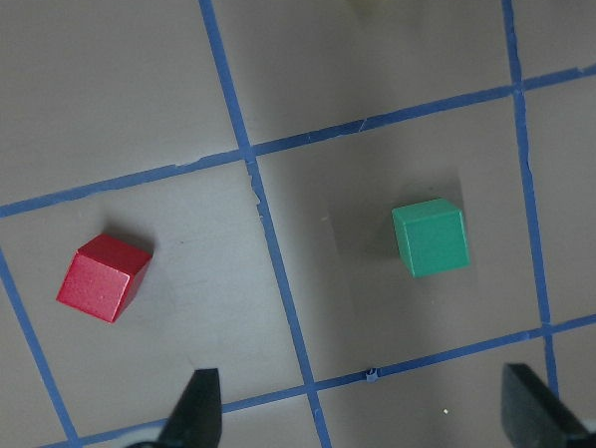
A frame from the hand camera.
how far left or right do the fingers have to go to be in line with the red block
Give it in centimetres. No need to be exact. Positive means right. -19
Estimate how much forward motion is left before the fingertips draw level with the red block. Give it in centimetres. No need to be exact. 21
